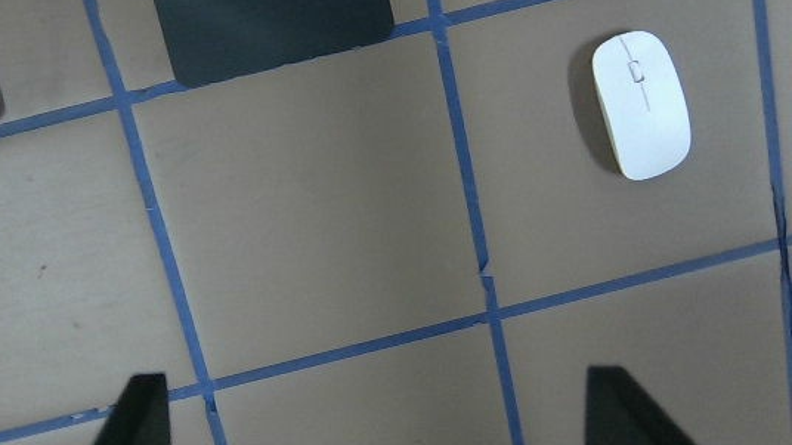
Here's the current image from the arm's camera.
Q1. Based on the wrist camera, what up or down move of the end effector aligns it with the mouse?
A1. Offset is 5.5 centimeters up.

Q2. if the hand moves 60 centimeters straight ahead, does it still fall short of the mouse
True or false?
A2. False

